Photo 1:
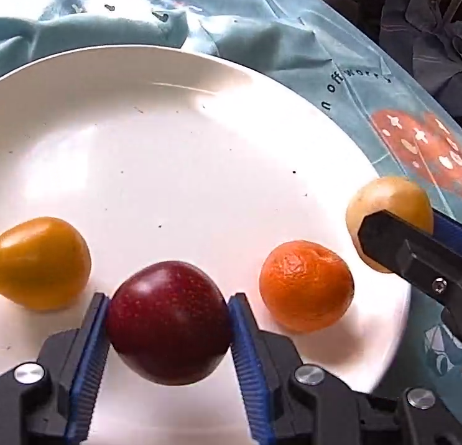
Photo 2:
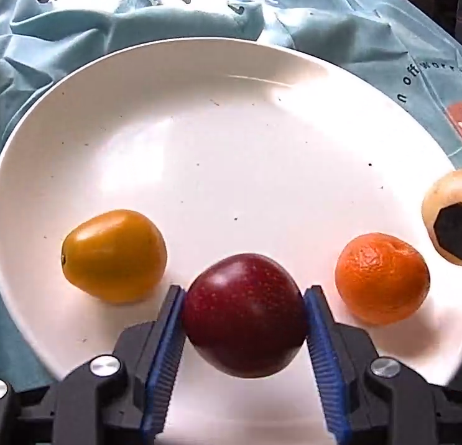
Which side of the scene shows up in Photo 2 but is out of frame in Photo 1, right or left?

left

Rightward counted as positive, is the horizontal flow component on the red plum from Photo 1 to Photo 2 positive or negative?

positive

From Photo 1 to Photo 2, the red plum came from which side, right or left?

left

